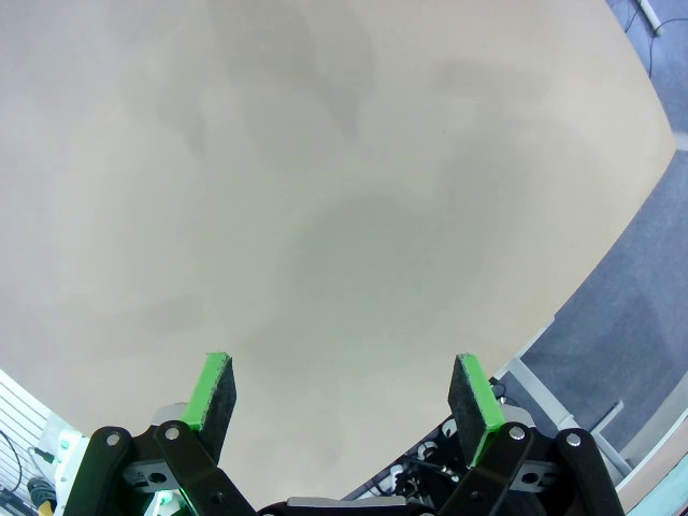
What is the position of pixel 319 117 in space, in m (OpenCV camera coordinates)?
(-0.016, -0.094, 0.230)

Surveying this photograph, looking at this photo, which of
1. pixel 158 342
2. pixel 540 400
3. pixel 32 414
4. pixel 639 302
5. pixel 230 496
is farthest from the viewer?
pixel 639 302

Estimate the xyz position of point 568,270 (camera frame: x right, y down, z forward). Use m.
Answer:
(0.193, 0.002, 0.300)

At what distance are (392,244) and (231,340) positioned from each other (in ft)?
0.439

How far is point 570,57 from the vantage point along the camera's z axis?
0.780ft

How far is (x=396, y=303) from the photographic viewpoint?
281 mm

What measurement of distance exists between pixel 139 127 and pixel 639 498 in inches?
53.54

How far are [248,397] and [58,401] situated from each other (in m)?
0.181

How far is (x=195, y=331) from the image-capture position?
0.263 m

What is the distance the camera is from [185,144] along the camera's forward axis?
0.221 m

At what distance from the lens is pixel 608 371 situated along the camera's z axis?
1.589m

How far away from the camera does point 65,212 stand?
0.717 feet

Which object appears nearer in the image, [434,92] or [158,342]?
[434,92]

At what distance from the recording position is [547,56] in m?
0.236

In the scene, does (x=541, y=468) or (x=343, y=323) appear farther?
(x=343, y=323)

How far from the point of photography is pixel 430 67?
0.751ft

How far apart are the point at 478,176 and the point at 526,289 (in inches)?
4.20

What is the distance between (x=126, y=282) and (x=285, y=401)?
0.499 feet

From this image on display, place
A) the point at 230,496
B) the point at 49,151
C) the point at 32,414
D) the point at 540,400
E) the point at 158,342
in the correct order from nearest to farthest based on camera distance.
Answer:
the point at 230,496
the point at 49,151
the point at 158,342
the point at 32,414
the point at 540,400

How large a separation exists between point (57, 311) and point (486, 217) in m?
0.333

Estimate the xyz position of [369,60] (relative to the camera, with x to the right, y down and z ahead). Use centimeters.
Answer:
(1.5, -13.2, 22.2)

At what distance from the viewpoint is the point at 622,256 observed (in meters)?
1.366

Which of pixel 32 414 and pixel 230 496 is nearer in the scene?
pixel 230 496
